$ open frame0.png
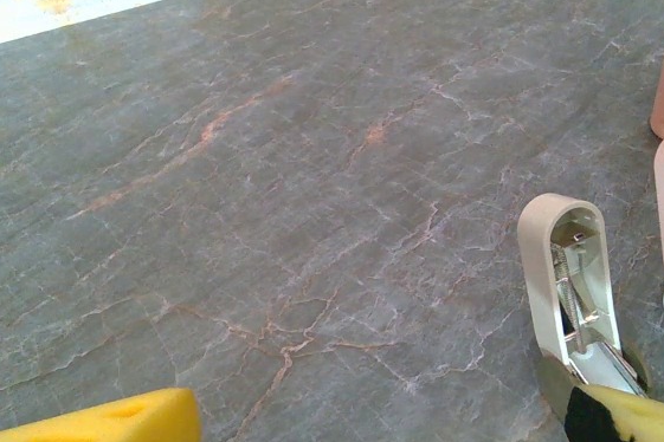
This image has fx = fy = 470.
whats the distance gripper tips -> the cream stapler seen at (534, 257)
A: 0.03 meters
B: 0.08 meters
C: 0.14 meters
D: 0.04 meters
B: 0.08 meters
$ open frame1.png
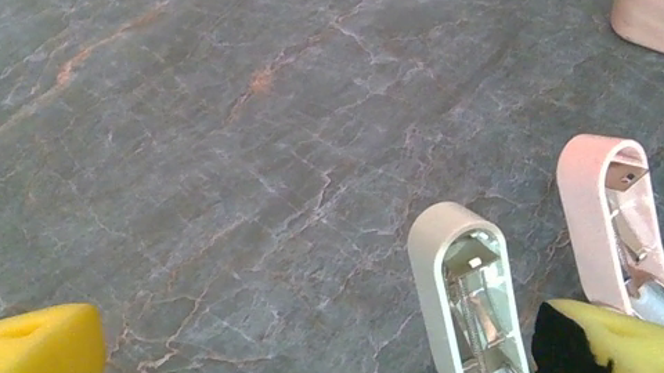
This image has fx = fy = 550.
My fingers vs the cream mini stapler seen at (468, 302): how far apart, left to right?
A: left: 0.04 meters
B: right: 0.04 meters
B: right: 0.04 meters
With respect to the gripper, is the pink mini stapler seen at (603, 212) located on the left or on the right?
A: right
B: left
A: right
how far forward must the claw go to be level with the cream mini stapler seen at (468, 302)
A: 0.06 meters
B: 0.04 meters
B: 0.04 meters
